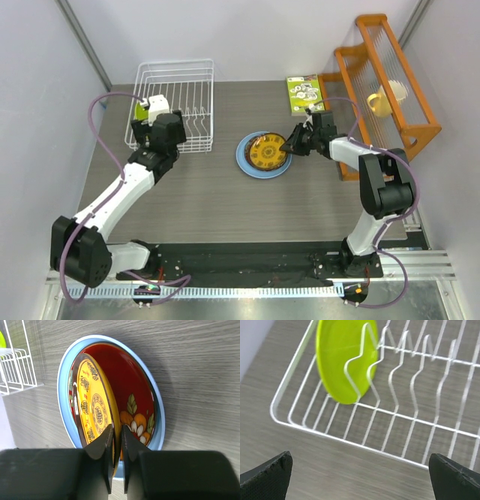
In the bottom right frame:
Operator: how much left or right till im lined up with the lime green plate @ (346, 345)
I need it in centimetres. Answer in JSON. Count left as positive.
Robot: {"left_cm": 2.4}
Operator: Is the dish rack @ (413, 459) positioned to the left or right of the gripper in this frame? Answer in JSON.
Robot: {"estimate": "right"}
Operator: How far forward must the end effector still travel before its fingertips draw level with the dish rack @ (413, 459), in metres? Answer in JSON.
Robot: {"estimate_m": 0.101}
